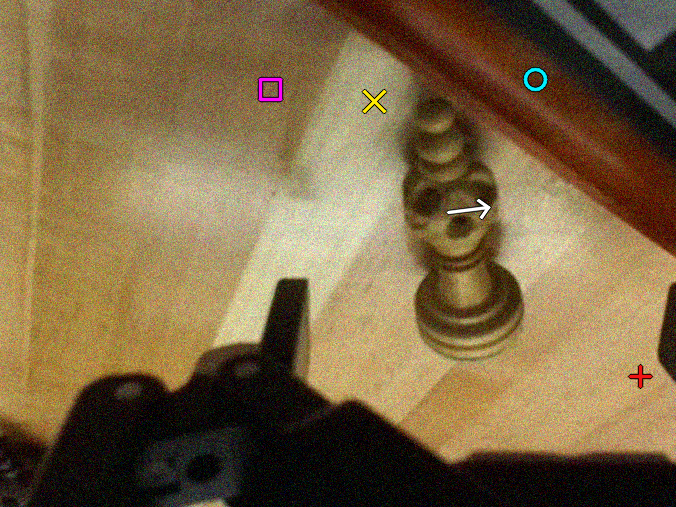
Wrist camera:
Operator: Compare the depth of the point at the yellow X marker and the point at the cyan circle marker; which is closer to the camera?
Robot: Going with the point at the cyan circle marker.
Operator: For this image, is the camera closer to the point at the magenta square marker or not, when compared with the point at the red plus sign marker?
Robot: Yes
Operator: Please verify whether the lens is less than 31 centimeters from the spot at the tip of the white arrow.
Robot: Yes
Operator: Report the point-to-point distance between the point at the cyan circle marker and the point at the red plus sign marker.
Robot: Roughly 14.9 centimeters in a straight line.
